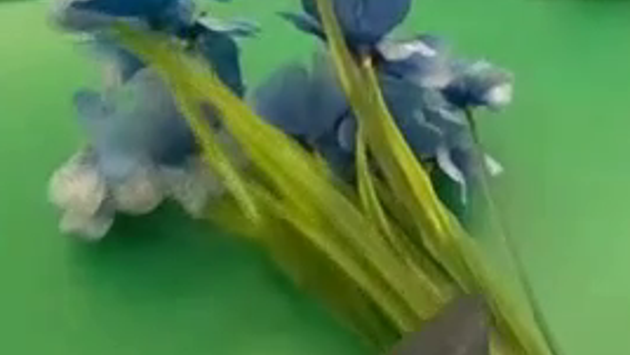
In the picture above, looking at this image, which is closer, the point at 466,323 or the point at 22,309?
the point at 466,323

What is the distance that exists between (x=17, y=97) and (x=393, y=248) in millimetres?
115

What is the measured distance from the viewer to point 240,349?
181 mm

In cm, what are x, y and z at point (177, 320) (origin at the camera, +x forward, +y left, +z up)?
(18.5, 3.1, -3.3)

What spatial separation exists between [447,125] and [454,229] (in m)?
0.033

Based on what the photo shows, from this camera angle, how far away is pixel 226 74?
0.631 feet

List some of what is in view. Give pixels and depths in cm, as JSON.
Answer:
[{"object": "blue sprig", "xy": [313, 97], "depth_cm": 19.1}]

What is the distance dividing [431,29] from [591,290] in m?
0.114

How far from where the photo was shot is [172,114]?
18.5cm

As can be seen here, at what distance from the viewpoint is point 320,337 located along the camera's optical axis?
0.606ft

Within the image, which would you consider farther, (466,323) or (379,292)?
(379,292)

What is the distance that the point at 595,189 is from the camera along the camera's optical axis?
225mm

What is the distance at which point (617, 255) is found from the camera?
0.683 ft

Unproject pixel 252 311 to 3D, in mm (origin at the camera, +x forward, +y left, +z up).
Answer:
(188, 14, -32)

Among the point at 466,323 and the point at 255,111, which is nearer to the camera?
the point at 466,323

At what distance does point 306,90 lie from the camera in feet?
0.630

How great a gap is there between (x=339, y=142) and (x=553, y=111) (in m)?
0.094

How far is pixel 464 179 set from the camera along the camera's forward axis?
0.214 m
